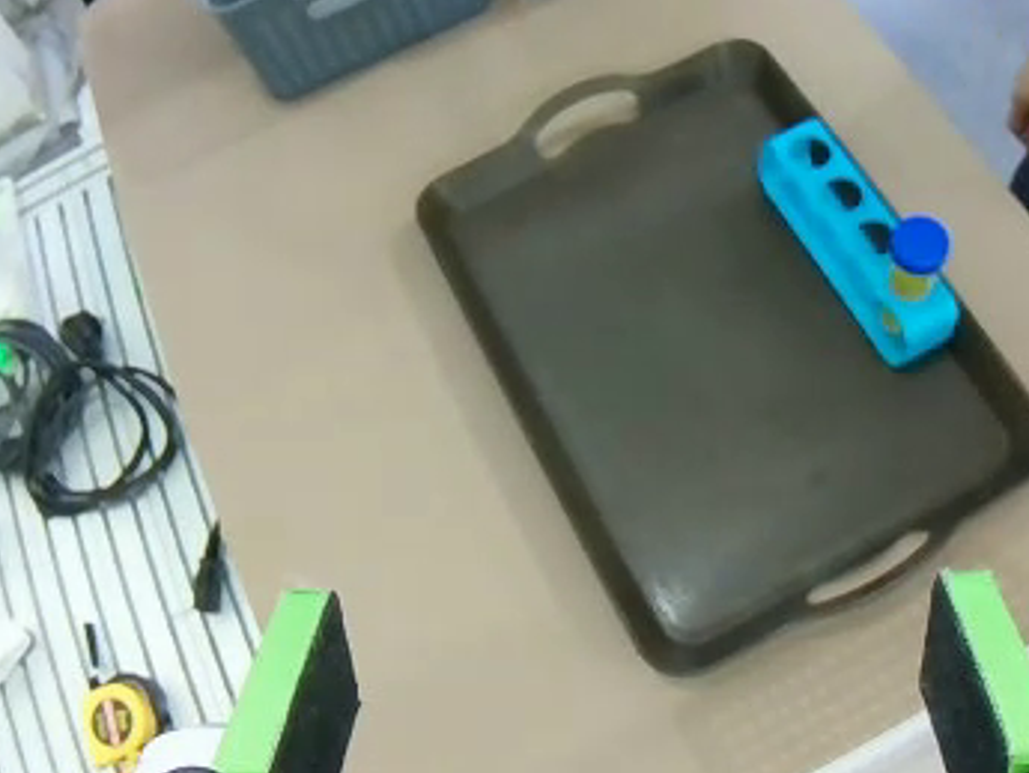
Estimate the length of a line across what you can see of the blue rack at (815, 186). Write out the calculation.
Physical size ≈ 17.7 cm
Edges: (781, 134), (935, 351)
Size in pixels = √((935 − 781)² + (351 − 134)²) = 266 px
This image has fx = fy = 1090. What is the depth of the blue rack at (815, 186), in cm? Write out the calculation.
Depth = focal length × physical size ÷ size in pixels = 1090 × 17.7 ÷ 266 = 72.5 cm
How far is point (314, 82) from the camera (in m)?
0.850
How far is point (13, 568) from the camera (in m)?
0.838
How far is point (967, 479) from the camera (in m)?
0.650
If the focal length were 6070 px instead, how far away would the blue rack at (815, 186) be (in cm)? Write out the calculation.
Depth = focal length × physical size ÷ size in pixels = 6070 × 17.7 ÷ 266 = 403.9 cm
